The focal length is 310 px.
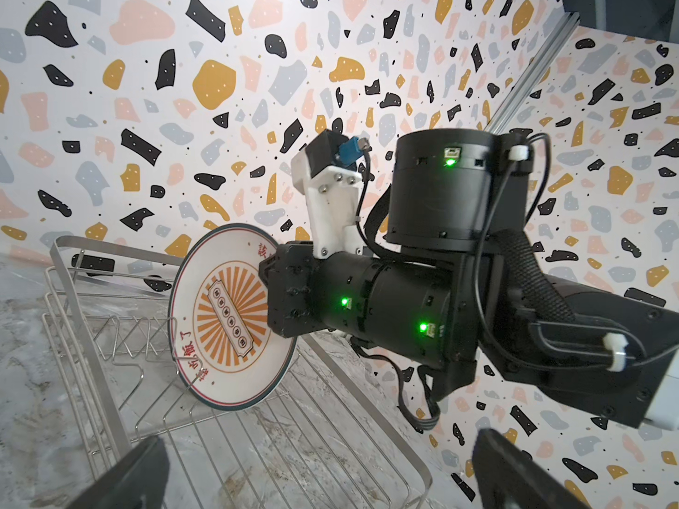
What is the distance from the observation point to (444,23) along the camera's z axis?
0.656 metres

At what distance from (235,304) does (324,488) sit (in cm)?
26.7

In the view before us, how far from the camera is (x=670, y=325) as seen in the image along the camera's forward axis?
0.160 meters

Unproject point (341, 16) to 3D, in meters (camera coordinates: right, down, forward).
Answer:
(0.000, -0.359, 0.533)

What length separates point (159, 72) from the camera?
42.3cm

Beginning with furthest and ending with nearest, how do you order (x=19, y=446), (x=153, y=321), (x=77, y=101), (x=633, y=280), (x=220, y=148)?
(x=633, y=280) → (x=220, y=148) → (x=153, y=321) → (x=77, y=101) → (x=19, y=446)

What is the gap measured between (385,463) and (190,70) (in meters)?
0.655

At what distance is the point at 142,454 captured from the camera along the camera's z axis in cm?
7.7

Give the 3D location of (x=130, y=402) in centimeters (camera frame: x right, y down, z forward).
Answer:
(-23.6, 15.7, 32.9)

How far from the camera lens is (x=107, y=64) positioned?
0.389 meters

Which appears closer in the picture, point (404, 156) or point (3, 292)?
point (404, 156)

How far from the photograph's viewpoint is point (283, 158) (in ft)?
1.925

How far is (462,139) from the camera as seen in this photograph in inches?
6.58

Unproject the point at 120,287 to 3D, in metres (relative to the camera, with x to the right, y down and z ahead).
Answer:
(-0.358, 0.051, 0.485)

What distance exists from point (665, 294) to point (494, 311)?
0.690 metres

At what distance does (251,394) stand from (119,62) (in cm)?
41.8

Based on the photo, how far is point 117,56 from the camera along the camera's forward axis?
39.1cm

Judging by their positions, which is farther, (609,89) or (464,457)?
(609,89)

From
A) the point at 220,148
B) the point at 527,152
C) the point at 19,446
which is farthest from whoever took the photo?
the point at 220,148

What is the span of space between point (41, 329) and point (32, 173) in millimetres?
196

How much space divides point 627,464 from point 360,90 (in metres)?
0.794

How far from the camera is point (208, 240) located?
0.349 meters

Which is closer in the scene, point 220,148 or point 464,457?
point 220,148
